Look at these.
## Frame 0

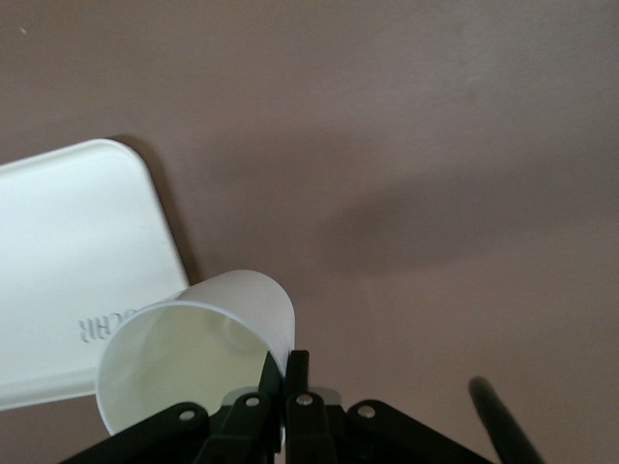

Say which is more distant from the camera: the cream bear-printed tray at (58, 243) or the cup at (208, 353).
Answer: the cream bear-printed tray
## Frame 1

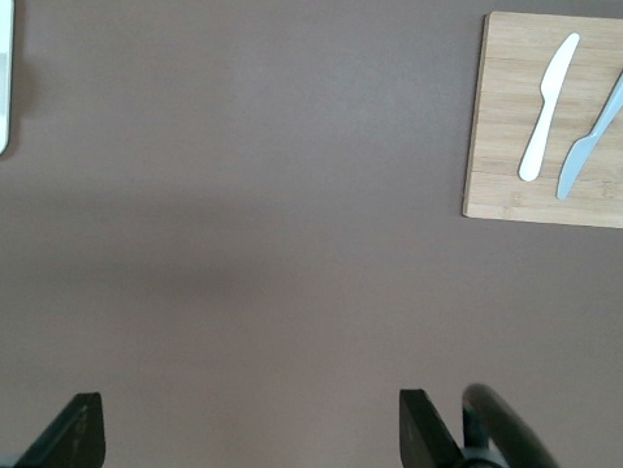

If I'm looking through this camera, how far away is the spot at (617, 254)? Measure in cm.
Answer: 64.4 centimetres
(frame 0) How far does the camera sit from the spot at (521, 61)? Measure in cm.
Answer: 25.7 centimetres
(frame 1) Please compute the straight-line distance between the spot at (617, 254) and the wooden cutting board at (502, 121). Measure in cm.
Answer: 22.6 centimetres
